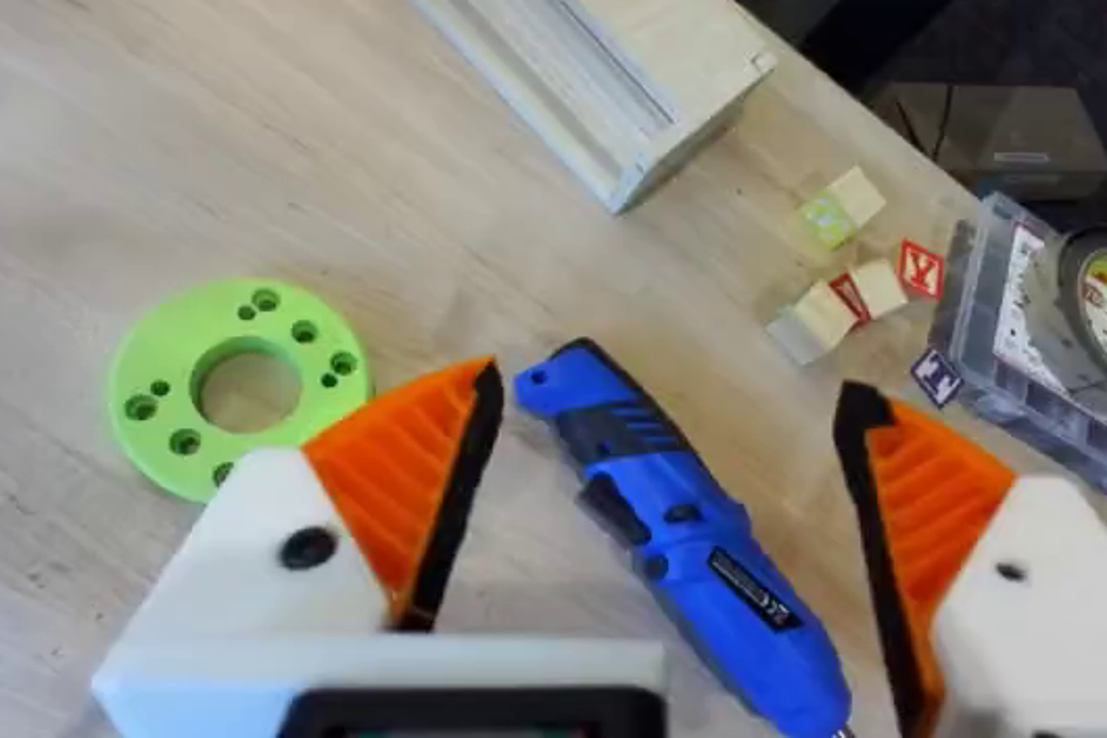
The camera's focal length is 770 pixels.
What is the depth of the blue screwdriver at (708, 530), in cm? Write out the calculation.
Actual span ~ 5.3 cm
Edges: (644, 578), (743, 504)
Apparent span = sqrt((743 - 644)**2 + (578 - 504)**2) = 124 px
Depth = focal length * actual span / apparent span = 770 * 5.3 / 124 = 32.9 cm
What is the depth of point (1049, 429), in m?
0.437
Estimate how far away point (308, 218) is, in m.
0.335
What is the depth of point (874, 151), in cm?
49.1
